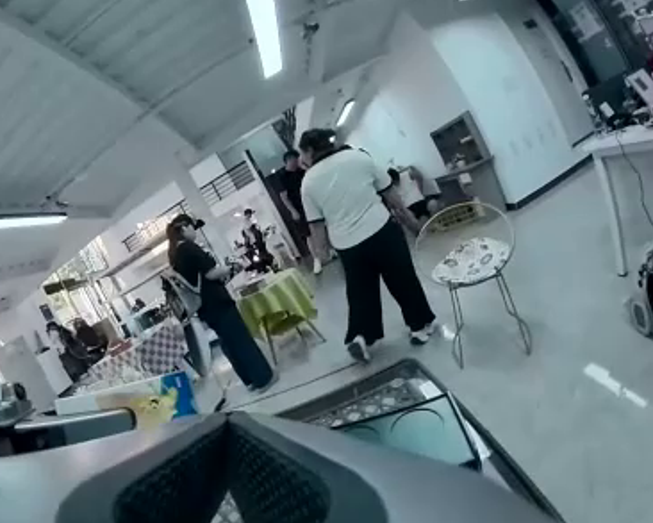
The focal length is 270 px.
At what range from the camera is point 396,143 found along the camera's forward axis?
15.731 ft

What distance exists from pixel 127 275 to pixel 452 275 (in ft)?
13.943

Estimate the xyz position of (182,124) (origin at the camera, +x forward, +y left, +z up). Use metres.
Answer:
(2.827, 1.657, 1.768)

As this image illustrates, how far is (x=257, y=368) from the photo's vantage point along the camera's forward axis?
1.942 meters

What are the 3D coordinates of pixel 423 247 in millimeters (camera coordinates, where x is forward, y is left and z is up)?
(3651, -1266, 188)

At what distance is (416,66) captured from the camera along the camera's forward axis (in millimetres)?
3350

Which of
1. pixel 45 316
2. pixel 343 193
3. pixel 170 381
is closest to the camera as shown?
pixel 170 381

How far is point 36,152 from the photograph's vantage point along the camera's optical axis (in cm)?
140.7

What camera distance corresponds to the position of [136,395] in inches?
6.81

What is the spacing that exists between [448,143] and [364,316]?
3.035 meters

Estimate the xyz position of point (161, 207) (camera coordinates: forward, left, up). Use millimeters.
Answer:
(3865, 2673, 955)

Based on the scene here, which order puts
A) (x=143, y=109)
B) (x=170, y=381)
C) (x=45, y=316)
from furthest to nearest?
(x=45, y=316) → (x=143, y=109) → (x=170, y=381)

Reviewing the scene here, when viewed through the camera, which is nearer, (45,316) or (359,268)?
(359,268)

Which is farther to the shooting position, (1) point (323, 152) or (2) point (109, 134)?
(2) point (109, 134)

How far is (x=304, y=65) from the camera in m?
3.239

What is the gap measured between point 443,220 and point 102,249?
5397 mm

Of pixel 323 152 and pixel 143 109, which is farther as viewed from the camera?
pixel 143 109

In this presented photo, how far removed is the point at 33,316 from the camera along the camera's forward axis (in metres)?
2.739

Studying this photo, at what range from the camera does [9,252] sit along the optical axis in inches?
81.20

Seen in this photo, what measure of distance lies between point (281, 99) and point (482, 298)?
3423 mm

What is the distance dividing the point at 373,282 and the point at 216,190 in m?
3.983

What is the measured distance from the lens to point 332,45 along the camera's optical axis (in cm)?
303.4

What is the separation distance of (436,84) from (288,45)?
190.7cm
